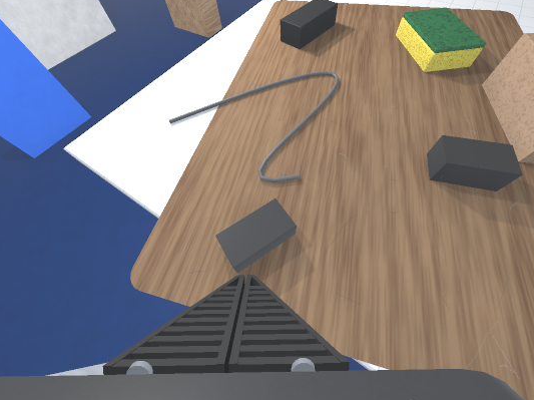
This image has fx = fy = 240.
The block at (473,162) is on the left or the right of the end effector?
right
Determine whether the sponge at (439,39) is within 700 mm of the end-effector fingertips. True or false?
true
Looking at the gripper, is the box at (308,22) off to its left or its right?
right
